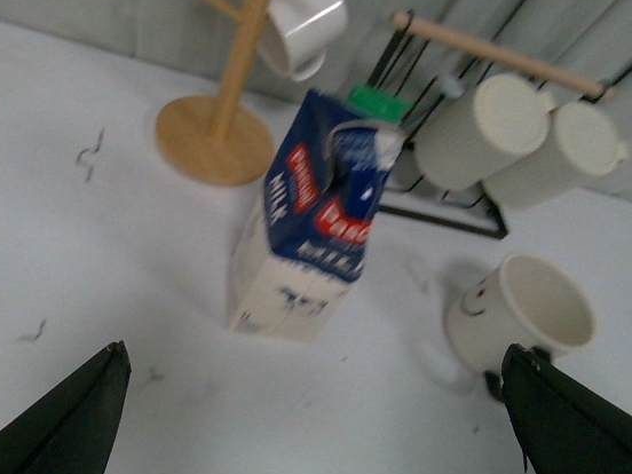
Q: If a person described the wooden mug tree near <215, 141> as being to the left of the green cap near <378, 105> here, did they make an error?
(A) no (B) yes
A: A
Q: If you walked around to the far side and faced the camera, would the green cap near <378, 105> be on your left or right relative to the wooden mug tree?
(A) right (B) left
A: B
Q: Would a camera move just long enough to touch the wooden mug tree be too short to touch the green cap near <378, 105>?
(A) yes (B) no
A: B
